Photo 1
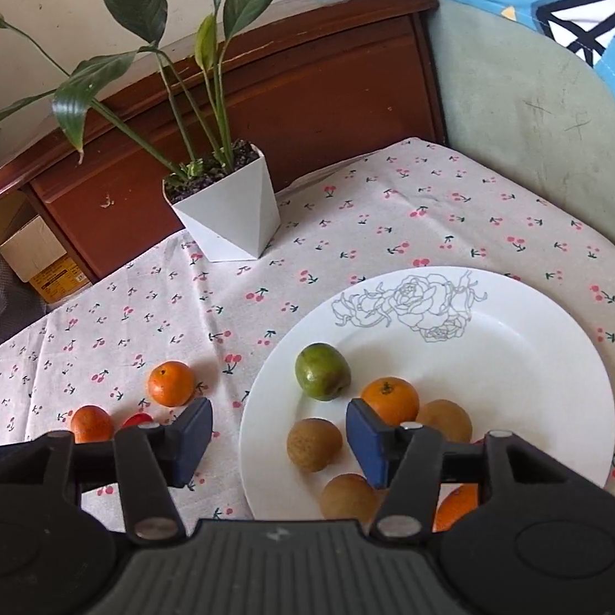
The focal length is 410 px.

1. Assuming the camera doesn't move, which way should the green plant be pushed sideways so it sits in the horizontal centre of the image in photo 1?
right
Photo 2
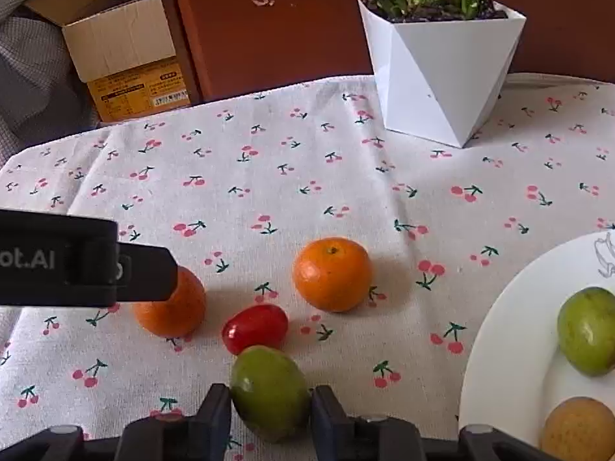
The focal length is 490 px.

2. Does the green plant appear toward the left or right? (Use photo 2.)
right
